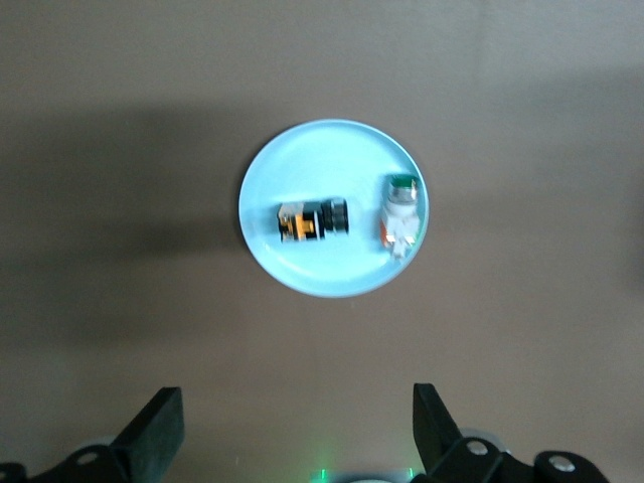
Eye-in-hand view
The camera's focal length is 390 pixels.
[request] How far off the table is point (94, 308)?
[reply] It's 0.0cm up.
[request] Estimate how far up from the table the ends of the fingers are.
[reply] The tips are 25.3cm up.
